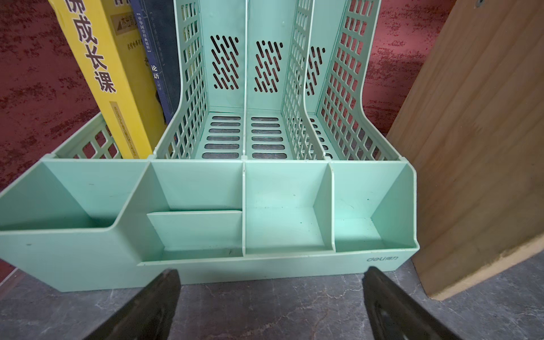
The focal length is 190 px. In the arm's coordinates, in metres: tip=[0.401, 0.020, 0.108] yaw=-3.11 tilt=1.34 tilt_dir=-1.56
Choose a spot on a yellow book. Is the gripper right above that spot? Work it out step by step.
Yellow book: at (99, 26)
Spot straight below the gripper: (260, 330)
Gap right in the image ≈ -0.150 m
Gap up in the image ≈ 0.155 m
Image right, in the arm's axes = (cos(yaw), sin(yaw)) = (cos(-3.11), sin(-3.11)) = (-1.000, -0.032)
Image up, in the arm's axes = (-sin(yaw), cos(yaw)) = (0.032, -1.000)
Move = gap right · image right + gap up · image up = -0.150 · (-1.000, -0.032) + 0.155 · (0.032, -1.000) = (0.155, -0.150) m
Target = tip + move = (0.401, 0.020) + (0.155, -0.150) = (0.556, -0.130) m
Distance to move = √(0.155² + (-0.150)²) = 0.216 m
Lined up (within 0.02 m)? 0.216 ≥ 0.02, so no
